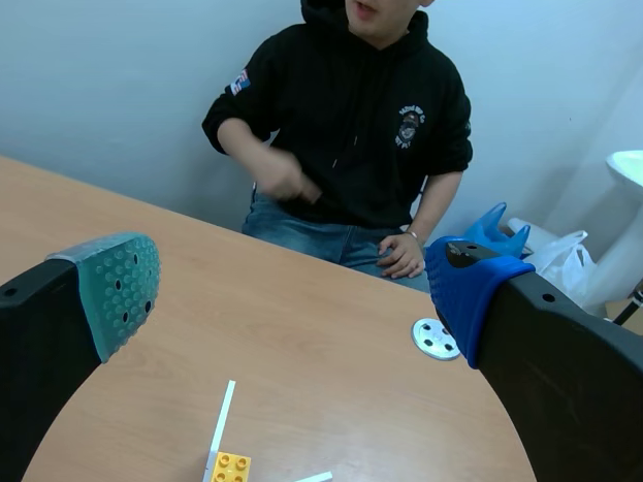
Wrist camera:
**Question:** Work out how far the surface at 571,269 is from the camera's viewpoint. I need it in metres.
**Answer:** 1.563 m

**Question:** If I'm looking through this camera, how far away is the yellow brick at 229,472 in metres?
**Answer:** 0.369 m

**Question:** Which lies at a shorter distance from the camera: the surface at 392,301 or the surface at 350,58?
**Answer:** The surface at 392,301

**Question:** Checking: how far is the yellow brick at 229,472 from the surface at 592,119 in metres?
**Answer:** 2.174 m

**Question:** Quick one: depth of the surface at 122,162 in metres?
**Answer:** 1.094 m

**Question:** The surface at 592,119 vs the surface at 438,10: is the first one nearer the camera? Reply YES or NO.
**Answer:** NO

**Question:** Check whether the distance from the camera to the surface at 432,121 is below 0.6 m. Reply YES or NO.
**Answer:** NO

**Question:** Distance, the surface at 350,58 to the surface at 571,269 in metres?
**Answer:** 1.286 m

